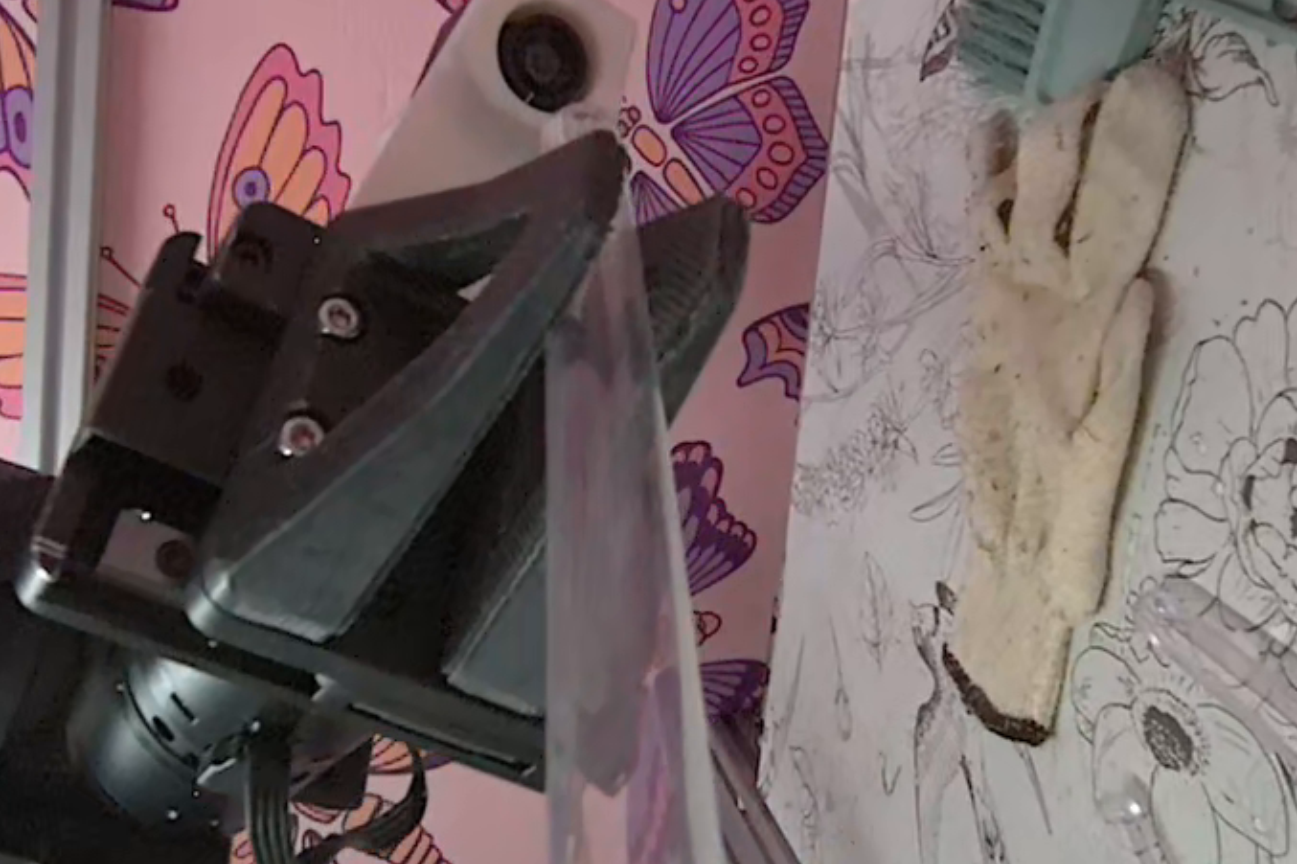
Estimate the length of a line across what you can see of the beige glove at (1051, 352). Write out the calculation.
Real size ≈ 20.5 cm
Opposite edges: (988, 720), (1097, 90)
Size in pixels = √((1097 - 988)² + (720 - 90)²) = 639 px
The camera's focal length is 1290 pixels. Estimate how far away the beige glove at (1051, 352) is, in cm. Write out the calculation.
Depth = focal length · real size / size in pixels = 1290 · 20.5 / 639 = 41.4 cm
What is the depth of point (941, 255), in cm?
53.9
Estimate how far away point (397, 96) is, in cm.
71.4
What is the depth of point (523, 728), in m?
0.203
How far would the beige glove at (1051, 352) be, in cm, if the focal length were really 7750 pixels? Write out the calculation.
Depth = focal length · real size / size in pixels = 7750 · 20.5 / 639 = 248.6 cm
